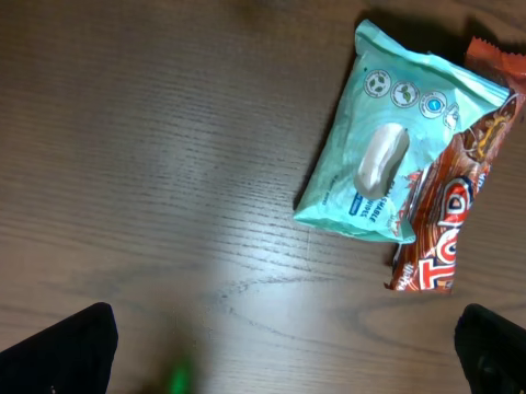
Query: I need the offset from my fingertips to the teal packet near (415, 99) along my own left/right, up/down and forward/back axes. [millimeters] Return JSON. Use signs: + is left and up and forward.
Result: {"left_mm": -66, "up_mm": 38, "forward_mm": 112}
